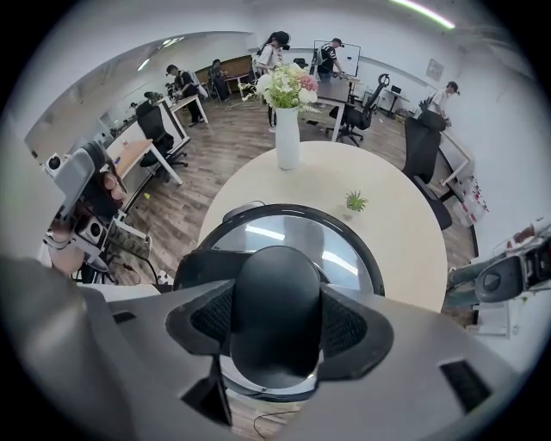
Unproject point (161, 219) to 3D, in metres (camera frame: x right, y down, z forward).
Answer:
(-1.526, -0.008, 1.362)

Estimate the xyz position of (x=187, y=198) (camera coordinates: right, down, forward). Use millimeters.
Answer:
(-1180, -277, 1476)

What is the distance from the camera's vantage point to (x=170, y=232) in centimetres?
126.8

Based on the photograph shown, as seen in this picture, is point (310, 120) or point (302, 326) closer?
point (302, 326)

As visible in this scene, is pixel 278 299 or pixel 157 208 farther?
pixel 157 208

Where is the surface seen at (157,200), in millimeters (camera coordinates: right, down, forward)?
(-1797, -293, 1523)

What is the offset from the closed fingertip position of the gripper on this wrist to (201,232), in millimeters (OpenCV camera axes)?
(-259, -10, 308)

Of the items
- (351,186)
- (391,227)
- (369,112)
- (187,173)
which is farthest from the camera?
(187,173)

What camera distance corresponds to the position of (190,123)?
2704 mm

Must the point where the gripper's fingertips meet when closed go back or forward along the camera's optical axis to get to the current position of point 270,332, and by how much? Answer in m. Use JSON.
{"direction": "back", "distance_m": 0.020}

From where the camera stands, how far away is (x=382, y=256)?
334 millimetres

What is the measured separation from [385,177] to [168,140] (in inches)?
101.54

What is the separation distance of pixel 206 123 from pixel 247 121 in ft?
4.008

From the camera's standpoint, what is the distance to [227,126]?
91.96 inches

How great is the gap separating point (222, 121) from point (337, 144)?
3211 mm

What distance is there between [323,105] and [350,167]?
11.983 ft

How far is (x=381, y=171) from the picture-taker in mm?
489

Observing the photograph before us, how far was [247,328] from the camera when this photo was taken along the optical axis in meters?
0.089

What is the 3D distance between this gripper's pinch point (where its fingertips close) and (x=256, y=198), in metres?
0.380

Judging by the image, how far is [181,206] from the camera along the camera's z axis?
142.6cm

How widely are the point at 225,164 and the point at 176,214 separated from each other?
96.4 cm

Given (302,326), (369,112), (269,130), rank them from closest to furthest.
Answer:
1. (302,326)
2. (369,112)
3. (269,130)

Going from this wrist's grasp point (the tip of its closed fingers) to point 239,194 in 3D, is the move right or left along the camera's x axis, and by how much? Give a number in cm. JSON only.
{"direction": "left", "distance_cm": 13.6}

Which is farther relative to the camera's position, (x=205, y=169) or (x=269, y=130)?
(x=269, y=130)

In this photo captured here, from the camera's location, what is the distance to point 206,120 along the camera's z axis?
2514 millimetres

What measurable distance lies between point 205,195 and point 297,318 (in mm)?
1710

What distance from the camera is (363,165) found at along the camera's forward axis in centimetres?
50.8
